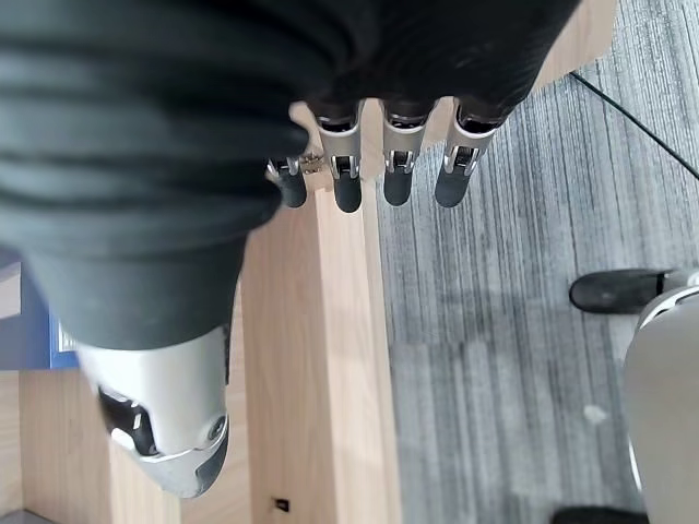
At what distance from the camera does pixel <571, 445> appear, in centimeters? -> 53.7cm
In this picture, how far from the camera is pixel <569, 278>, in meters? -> 0.558m
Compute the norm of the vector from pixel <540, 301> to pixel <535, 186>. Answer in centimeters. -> 20.0cm
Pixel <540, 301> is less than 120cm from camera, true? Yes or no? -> yes
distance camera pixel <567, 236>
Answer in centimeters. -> 56.4cm
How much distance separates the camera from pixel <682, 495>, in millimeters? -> 144mm
